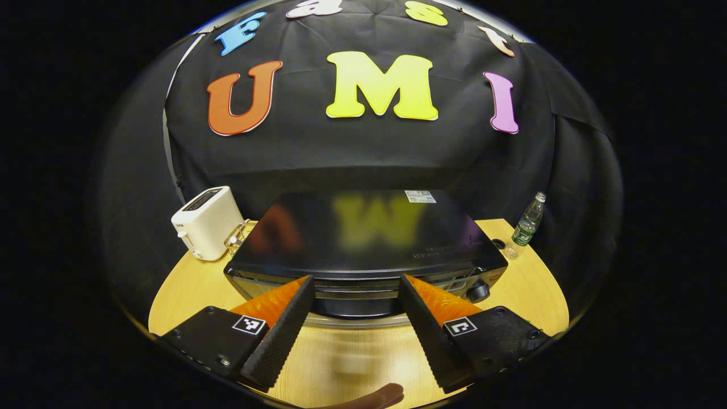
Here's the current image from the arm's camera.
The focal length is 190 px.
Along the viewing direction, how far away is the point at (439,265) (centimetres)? 14.5 centimetres.
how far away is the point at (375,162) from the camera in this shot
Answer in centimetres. 48.3 centimetres.
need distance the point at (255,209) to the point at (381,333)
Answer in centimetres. 54.7 centimetres.
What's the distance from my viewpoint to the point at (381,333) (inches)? 9.0 inches.
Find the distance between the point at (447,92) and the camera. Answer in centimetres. 38.2 centimetres.
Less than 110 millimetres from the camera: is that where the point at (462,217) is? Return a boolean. False
